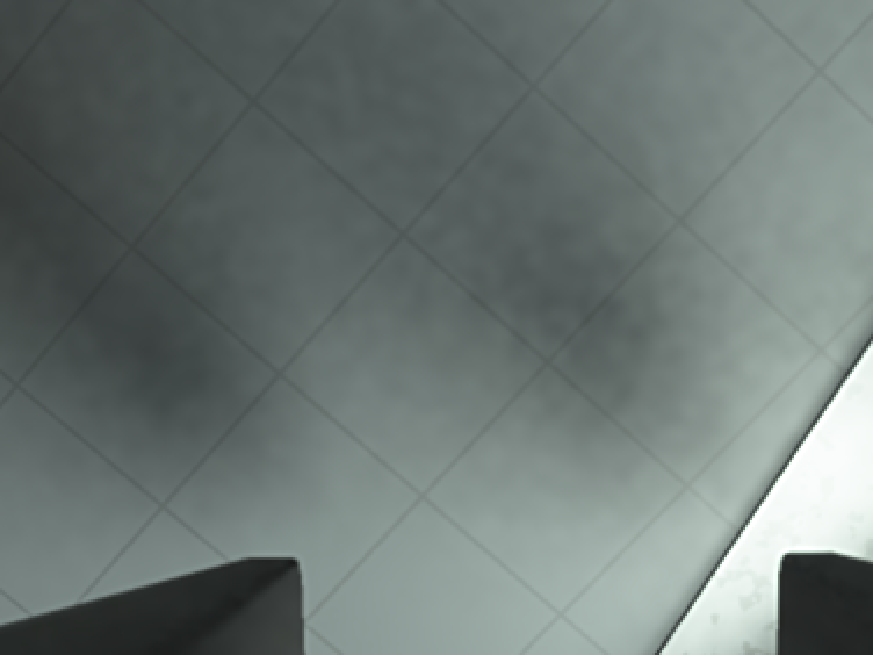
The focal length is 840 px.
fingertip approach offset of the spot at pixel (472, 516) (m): 0.03
